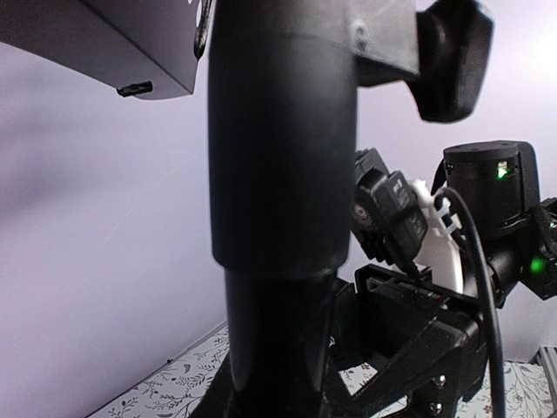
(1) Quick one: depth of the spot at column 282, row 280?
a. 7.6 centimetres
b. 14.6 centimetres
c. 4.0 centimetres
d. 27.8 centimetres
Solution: c
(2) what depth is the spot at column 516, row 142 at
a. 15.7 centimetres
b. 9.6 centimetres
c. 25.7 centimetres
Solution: a
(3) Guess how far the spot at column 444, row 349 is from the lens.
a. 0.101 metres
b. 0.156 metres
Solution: a
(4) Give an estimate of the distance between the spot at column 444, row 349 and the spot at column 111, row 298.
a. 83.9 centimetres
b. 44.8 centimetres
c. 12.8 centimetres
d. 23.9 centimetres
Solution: b
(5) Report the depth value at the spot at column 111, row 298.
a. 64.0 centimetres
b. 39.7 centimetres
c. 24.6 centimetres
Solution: b
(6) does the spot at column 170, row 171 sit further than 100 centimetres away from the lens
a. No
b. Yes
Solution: a
